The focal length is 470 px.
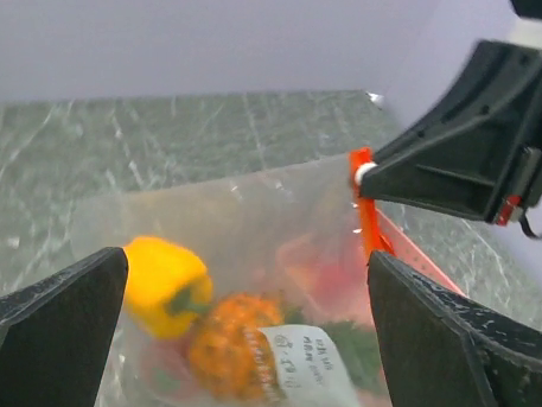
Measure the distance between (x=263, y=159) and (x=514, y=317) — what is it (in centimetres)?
48.7

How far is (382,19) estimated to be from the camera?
3.092 feet

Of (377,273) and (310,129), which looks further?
(310,129)

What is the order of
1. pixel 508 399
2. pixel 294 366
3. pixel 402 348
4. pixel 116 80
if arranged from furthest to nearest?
pixel 116 80 > pixel 294 366 > pixel 402 348 > pixel 508 399

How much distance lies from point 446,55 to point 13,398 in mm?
1029

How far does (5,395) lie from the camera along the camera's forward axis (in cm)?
8.2

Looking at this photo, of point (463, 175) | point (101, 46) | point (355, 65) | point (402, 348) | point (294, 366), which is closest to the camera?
point (402, 348)

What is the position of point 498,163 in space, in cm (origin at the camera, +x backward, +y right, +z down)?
(-26.8, 13.1, -2.3)

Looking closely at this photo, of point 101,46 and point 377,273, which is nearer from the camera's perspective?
point 377,273

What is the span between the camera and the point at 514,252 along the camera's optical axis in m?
0.895

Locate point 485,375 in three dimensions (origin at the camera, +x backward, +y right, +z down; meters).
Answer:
(-0.072, 0.033, 0.027)

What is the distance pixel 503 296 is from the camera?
0.777 metres

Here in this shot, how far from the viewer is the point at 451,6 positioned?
0.941 meters

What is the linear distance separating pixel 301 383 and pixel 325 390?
0.016 meters

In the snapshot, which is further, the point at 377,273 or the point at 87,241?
the point at 87,241

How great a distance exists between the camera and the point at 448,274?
77.0 centimetres

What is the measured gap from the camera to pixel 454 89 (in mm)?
284

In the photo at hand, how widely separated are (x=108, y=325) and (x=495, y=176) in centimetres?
22.9

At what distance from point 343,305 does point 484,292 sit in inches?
22.31

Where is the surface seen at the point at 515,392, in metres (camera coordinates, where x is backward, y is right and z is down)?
(-0.063, 0.033, 0.026)

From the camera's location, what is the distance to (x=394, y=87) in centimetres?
109.9

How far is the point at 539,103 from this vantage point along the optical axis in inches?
9.95

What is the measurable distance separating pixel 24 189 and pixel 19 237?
0.081 meters
